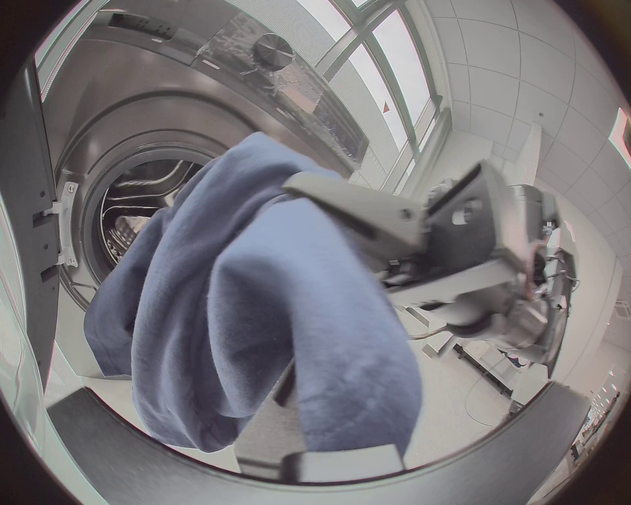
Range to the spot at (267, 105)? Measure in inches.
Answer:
7.6 inches
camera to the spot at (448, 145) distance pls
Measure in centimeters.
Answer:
192.2 centimeters
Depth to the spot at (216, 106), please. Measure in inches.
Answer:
6.3 inches
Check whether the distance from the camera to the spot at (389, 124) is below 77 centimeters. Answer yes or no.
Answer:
no
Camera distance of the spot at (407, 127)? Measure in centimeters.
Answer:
153.6 centimeters
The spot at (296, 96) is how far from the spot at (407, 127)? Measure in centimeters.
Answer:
209.0 centimeters
